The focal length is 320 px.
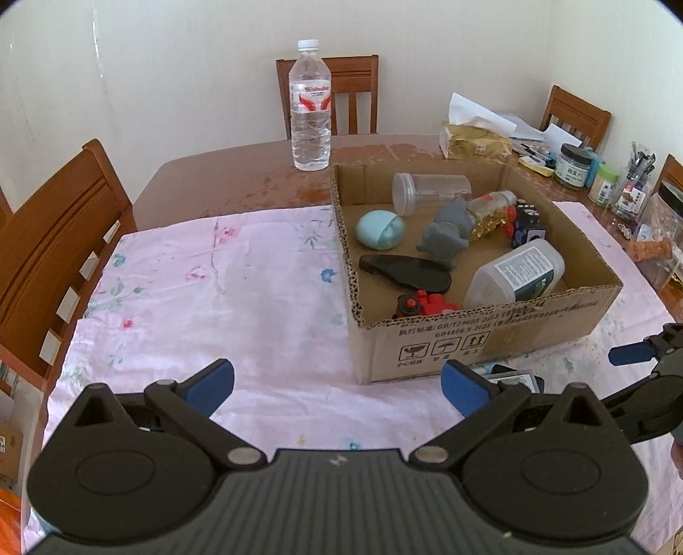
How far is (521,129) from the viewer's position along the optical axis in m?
1.042

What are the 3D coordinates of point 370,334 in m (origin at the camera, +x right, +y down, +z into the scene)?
(0.019, 0.029, 0.188)

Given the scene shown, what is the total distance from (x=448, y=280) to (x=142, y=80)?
1.331 meters

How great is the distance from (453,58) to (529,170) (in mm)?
877

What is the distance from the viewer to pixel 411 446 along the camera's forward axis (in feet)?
0.663

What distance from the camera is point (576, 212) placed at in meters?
0.421

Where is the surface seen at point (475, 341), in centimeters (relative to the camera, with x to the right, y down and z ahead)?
(9.9, 3.9, 21.1)

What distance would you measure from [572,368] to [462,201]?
0.201 metres

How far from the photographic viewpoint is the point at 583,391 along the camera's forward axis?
2.89 inches

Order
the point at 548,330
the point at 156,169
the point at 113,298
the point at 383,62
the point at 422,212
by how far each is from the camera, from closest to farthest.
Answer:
the point at 548,330
the point at 113,298
the point at 422,212
the point at 383,62
the point at 156,169

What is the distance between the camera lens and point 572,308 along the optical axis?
0.671 ft

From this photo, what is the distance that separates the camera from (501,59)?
1.014 m

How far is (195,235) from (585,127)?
4.910 ft

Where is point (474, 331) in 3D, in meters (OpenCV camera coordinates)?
(0.093, 0.031, 0.202)

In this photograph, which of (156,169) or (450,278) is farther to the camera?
(156,169)

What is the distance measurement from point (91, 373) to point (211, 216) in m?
0.266

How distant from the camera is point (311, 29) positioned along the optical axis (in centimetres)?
89.1

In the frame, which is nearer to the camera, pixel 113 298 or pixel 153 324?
pixel 153 324

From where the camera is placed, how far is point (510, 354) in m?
0.238

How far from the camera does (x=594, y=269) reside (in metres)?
0.237

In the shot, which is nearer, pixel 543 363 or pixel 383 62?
pixel 543 363

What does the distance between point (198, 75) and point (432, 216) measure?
1.119 metres

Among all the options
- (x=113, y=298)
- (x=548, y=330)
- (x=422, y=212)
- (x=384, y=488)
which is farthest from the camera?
(x=422, y=212)
